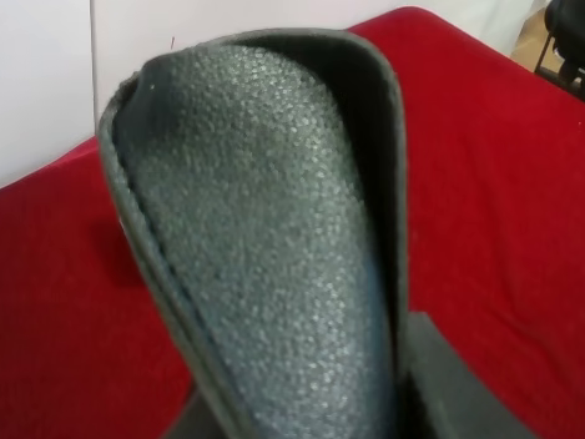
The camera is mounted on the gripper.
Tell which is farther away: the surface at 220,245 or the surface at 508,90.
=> The surface at 508,90
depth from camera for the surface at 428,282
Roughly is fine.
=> 54 cm
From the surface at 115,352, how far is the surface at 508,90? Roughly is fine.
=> 47 cm
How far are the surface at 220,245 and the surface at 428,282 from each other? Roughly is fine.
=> 47 cm
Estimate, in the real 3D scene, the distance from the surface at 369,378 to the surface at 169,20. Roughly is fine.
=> 54 cm
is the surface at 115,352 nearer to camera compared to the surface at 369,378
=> No
